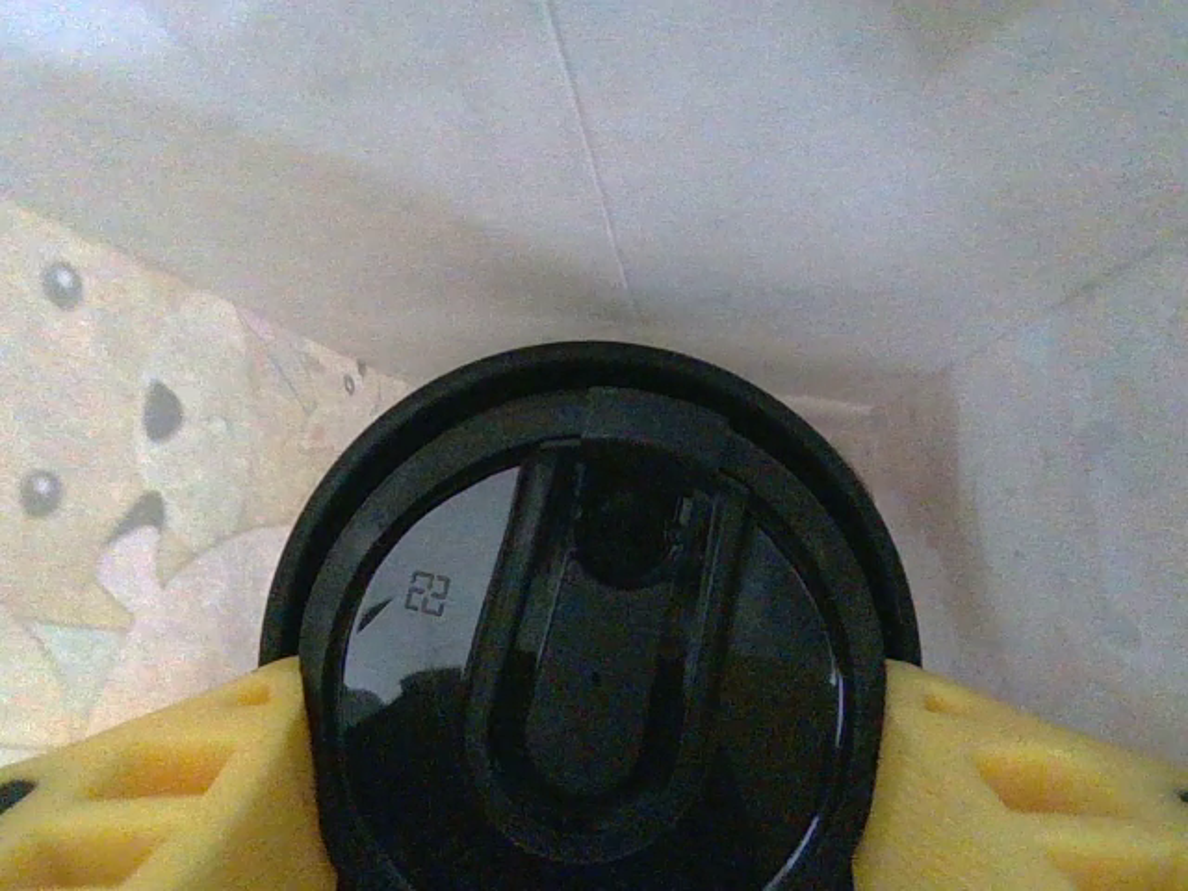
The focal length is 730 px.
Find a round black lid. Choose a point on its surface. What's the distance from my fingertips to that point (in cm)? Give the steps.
Where the fingertips would meet: at (600, 706), depth ≈ 9.4 cm
Round black lid: at (591, 604), depth ≈ 8.3 cm
Ahead = object depth - fingertip depth = 8.3 - 9.4 = -1.1 cm
Right of the fingertips ≈ -0.1 cm
Down from the fingertips ≈ -1.6 cm
Total distance = sqrt(ahead^2 + right^2 + down^2) = sqrt((-1.1)^2 + (-0.1)^2 + (-1.6)^2) = 1.9 cm
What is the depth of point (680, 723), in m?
0.075
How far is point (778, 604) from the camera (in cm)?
8.4
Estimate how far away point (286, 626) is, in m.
0.089
